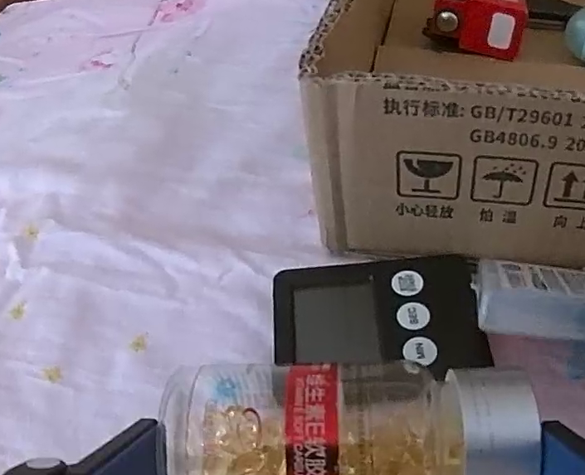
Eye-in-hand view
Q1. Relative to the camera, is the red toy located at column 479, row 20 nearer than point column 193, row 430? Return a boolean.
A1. False

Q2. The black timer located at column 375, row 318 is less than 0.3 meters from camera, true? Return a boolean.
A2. True

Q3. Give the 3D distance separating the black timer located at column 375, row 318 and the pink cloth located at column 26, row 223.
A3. 0.16 meters.

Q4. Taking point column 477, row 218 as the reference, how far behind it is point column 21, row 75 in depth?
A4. 0.16 meters.

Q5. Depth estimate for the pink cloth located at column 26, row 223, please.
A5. 0.25 meters.

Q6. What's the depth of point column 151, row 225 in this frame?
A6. 0.25 meters.

